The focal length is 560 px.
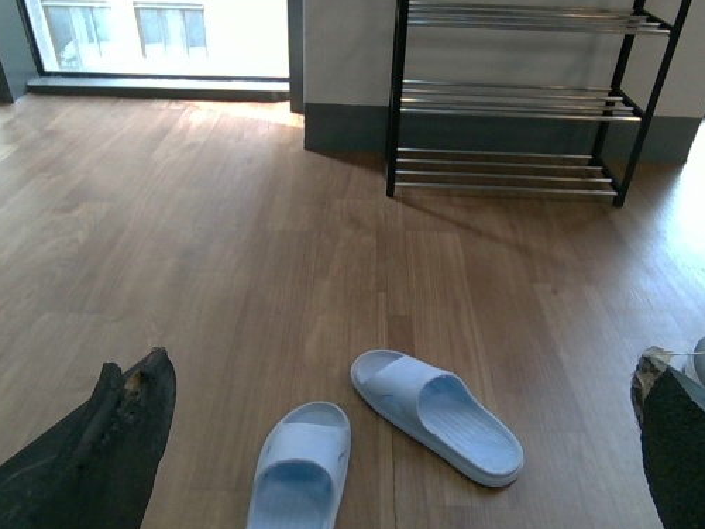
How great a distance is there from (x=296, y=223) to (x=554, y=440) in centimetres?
61.8

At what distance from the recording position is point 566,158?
138.1 cm

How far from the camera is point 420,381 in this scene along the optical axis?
69.3 centimetres

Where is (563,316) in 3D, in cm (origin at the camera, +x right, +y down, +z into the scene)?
(32.7, 8.1, 87.6)

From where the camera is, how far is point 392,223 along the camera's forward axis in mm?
1108

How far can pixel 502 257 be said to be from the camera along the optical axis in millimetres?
1013

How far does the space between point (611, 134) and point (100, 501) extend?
1.443 meters

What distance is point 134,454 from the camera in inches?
3.31

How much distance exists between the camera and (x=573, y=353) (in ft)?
2.658

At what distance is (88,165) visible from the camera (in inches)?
52.40

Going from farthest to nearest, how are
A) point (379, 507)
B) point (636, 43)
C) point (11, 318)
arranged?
point (636, 43), point (11, 318), point (379, 507)

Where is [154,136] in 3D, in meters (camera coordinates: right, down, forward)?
(-0.531, -0.345, 1.494)

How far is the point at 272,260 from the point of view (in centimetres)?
99.6

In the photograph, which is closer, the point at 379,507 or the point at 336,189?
the point at 379,507

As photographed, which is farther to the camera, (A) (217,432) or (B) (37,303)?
(B) (37,303)

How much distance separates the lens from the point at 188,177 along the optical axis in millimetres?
1283

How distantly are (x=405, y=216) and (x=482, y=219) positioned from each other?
6.09 inches

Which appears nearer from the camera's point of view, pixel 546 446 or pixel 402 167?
pixel 546 446

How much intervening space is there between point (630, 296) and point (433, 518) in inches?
20.62

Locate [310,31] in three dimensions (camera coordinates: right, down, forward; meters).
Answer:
(-0.093, -0.518, 1.238)

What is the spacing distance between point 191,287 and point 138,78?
1146 millimetres

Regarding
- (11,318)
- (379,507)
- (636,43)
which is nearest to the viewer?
(379,507)

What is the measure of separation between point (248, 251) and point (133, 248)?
214 mm
